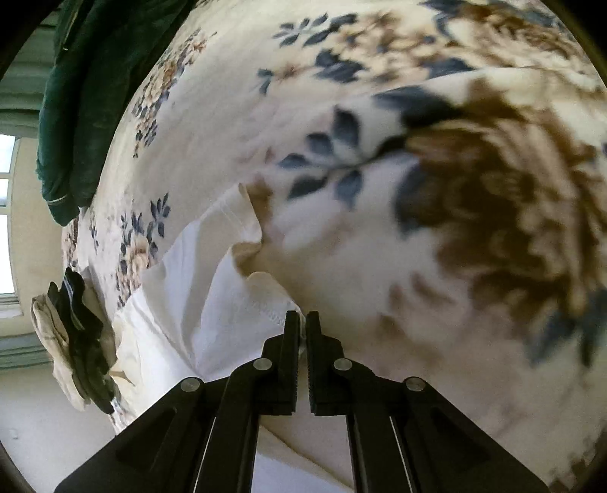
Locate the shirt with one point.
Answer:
(213,296)

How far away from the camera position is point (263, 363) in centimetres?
7.3

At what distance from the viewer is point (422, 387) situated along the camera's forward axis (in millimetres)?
60

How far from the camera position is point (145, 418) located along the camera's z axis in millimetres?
46

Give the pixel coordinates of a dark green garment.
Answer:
[87, 99]
